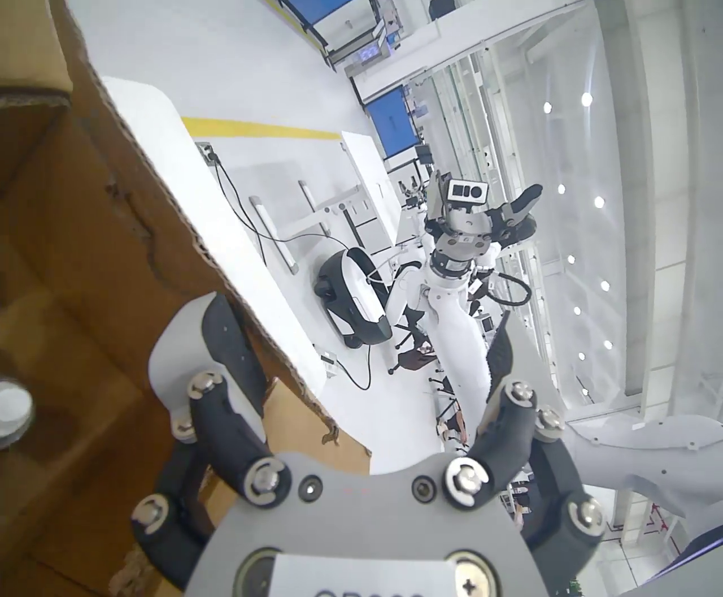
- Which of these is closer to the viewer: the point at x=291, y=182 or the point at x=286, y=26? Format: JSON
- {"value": "point at x=291, y=182"}
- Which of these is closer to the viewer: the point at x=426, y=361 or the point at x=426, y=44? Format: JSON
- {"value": "point at x=426, y=361"}
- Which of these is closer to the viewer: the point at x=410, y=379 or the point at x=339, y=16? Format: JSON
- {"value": "point at x=410, y=379"}
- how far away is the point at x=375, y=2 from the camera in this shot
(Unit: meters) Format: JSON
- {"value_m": 3.83}
